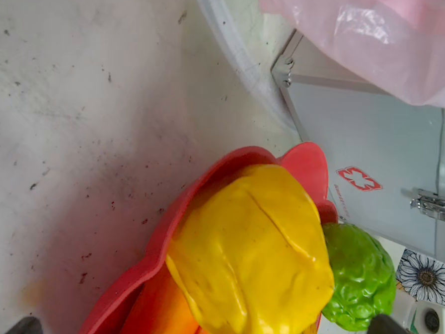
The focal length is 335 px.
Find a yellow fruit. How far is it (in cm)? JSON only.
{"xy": [250, 257], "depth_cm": 12.9}
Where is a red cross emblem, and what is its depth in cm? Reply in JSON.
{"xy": [358, 179], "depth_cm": 29.3}
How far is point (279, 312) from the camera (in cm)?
13.2
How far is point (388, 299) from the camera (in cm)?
23.7
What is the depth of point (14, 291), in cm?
14.3
